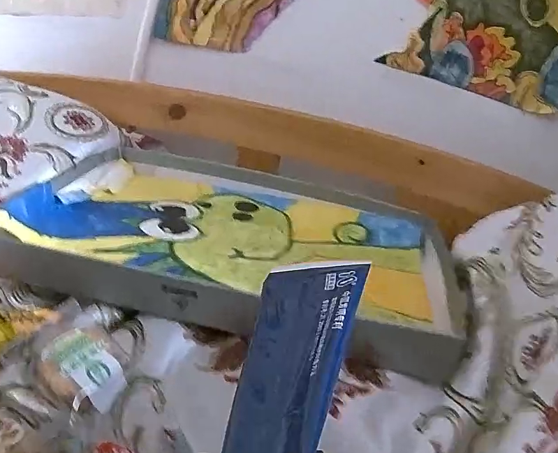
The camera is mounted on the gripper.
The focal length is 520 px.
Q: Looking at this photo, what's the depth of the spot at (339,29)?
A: 62.8 centimetres
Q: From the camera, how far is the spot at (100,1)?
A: 67.1 centimetres
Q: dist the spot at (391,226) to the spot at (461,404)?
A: 26.1 centimetres
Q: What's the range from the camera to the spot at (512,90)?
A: 59.9 centimetres
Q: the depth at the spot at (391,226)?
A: 53.4 centimetres
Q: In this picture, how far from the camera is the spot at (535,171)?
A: 60.7 centimetres
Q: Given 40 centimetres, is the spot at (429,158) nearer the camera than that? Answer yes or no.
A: No
